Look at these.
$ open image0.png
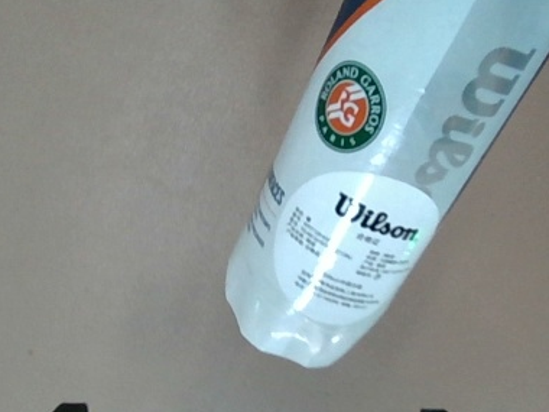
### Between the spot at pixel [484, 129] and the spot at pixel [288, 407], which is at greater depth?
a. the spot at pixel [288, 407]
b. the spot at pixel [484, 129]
a

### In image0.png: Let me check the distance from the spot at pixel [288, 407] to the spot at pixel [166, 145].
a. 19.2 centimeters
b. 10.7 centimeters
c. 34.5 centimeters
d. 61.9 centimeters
a

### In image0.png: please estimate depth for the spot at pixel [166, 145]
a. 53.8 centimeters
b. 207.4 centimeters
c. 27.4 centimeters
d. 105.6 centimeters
c

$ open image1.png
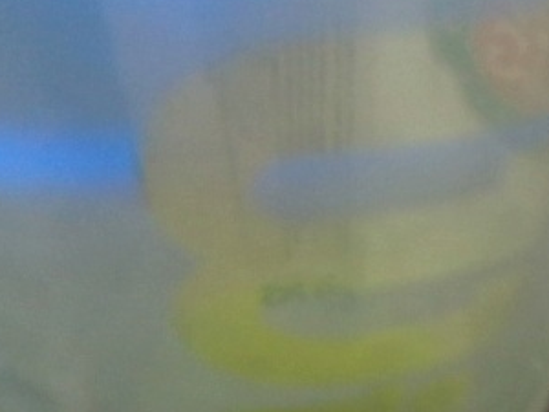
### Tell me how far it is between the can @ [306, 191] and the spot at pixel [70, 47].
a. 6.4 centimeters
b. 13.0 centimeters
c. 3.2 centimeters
a

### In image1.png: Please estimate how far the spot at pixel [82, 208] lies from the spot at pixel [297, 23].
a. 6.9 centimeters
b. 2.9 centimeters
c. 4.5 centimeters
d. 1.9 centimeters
a

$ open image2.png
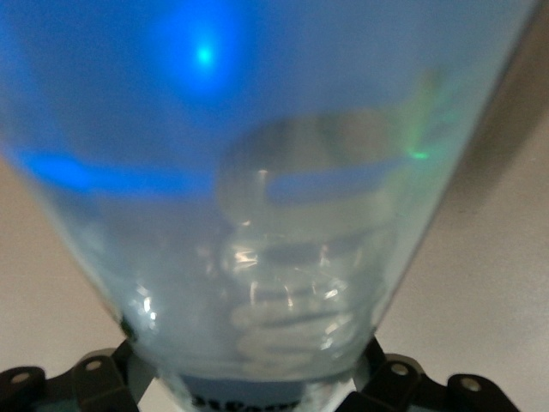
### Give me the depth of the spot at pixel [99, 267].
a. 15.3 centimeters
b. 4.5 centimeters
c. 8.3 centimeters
a

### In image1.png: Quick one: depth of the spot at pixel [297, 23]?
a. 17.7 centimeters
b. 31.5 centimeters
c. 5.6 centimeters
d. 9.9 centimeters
a

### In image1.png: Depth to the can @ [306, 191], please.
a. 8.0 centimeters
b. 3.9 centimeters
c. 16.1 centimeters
c

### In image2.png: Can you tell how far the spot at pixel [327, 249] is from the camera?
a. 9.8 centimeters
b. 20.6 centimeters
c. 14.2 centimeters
c

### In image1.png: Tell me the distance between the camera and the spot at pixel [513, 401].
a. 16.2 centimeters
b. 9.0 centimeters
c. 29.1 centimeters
a

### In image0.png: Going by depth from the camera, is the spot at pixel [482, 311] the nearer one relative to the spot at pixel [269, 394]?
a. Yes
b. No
a

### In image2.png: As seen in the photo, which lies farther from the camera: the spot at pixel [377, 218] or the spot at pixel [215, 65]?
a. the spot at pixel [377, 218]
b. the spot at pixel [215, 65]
a

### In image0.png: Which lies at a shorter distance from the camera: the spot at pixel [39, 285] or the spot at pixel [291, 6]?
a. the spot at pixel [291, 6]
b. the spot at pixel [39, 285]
a

